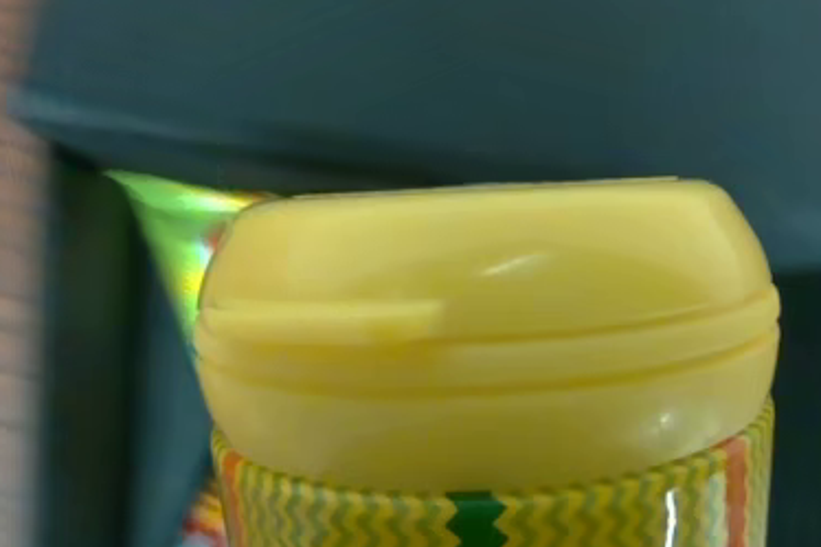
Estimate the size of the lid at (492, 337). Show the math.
Physical size ≈ 5.1 cm
Opposite edges: (196, 351), (775, 324)
Apparent size = √((775 - 196)² + (351 - 324)²) = 580 px
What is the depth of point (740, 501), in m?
0.061
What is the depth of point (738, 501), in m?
0.061
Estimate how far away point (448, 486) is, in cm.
5.4
